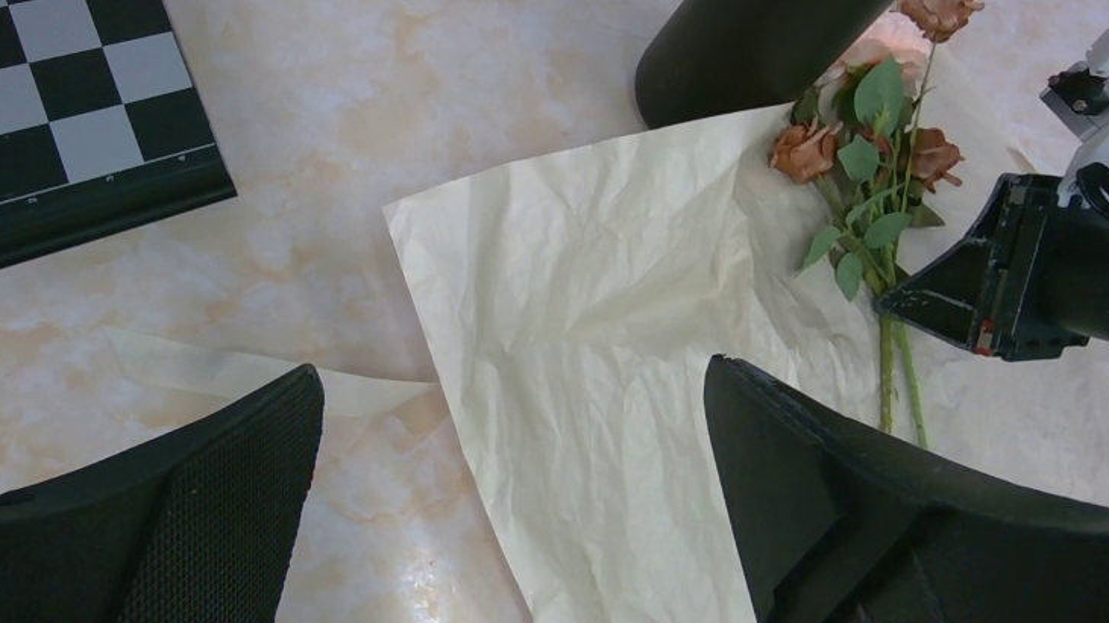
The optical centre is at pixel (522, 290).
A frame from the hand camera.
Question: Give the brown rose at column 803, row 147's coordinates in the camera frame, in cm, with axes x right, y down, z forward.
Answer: (18.6, -9.5, 43.2)

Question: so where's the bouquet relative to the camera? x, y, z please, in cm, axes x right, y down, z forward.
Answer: (22.2, -9.5, 43.1)

